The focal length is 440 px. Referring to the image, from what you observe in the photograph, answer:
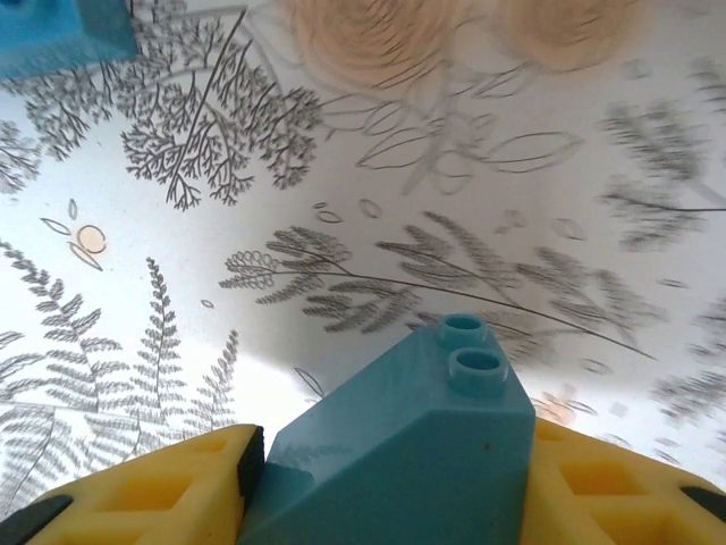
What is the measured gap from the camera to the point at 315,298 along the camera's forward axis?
113 millimetres

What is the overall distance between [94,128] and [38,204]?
0.026 m

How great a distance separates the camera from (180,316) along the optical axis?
0.117 metres

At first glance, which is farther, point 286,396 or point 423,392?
point 286,396

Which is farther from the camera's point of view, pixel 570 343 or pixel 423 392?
pixel 570 343

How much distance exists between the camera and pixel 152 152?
106 mm

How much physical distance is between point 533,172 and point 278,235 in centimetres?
6.3

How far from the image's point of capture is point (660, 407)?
11.5 cm

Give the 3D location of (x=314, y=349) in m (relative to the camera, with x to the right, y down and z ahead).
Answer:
(-0.014, 0.020, 0.117)

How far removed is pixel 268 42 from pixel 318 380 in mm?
84

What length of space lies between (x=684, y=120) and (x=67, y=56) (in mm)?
136

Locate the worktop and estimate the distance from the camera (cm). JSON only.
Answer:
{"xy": [477, 170], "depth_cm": 10.3}

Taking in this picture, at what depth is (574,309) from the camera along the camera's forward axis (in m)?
0.110

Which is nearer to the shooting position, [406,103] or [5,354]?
[406,103]

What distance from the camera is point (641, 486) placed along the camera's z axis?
0.063 metres

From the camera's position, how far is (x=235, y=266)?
4.42 inches

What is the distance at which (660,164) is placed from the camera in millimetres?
101

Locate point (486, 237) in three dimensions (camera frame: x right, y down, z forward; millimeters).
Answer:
(29, -8, 107)

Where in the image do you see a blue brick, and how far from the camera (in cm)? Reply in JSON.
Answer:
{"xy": [391, 436], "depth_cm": 6.8}
